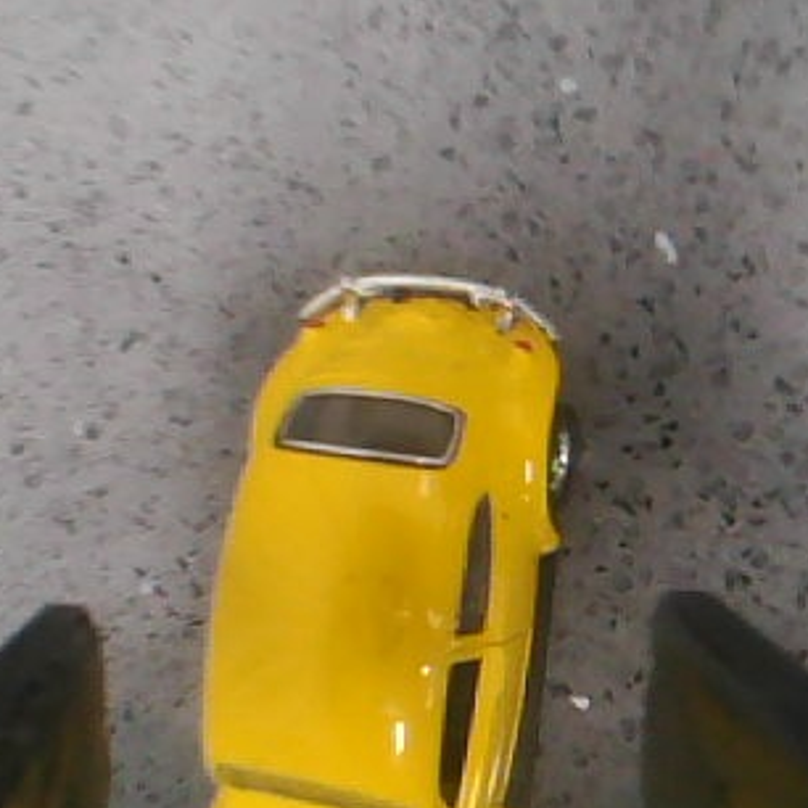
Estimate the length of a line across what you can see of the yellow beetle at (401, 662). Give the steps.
True span ≈ 4.6 cm
Edges: (208, 641), (526, 676)
Span in pixels = √((526 − 208)² + (676 − 641)²) = 320 px
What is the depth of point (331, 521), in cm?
17.4
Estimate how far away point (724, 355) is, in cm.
19.4
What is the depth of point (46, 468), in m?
0.236
